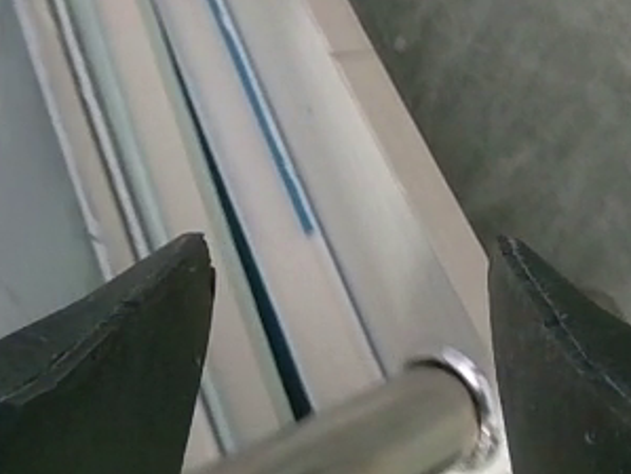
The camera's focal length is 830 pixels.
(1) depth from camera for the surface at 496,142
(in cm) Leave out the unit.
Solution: 25.2
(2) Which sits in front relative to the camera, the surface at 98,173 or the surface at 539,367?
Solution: surface at 539,367
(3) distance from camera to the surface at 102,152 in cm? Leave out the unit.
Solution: 19.5
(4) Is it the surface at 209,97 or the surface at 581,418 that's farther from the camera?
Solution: surface at 209,97
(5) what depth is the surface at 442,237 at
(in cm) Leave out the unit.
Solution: 19.6
